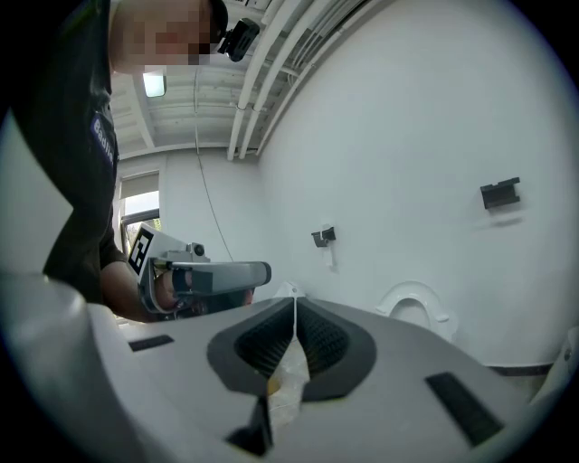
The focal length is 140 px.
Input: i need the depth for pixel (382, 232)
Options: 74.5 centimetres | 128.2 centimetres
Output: 74.5 centimetres
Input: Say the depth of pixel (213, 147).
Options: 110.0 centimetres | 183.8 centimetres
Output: 183.8 centimetres
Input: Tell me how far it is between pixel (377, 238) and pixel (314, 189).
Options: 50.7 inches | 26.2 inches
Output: 26.2 inches
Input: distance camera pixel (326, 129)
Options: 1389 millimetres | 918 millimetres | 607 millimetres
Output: 918 millimetres
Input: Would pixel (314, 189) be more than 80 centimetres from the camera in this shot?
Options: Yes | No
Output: Yes
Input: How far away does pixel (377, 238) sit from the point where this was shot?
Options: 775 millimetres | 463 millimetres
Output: 775 millimetres
